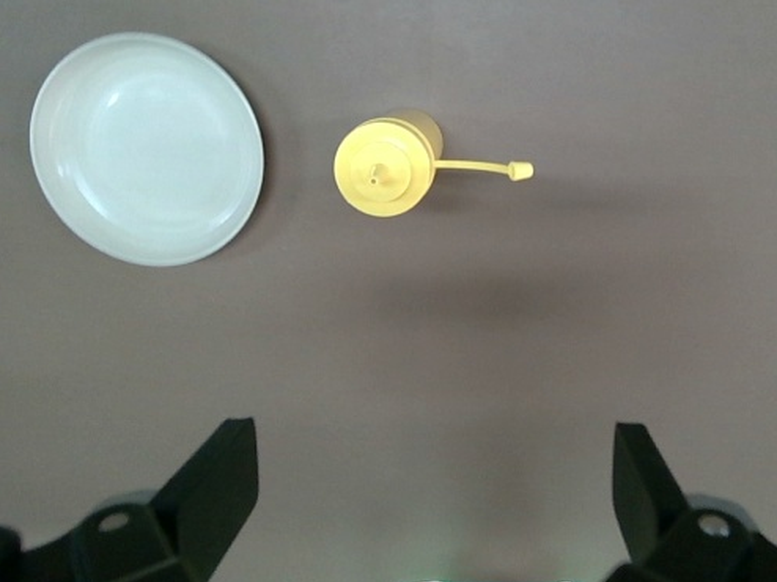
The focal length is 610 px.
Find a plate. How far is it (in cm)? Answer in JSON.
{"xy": [147, 143], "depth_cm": 53.9}
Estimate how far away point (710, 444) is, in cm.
61.8
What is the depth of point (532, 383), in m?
0.60
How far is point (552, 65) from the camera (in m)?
0.54
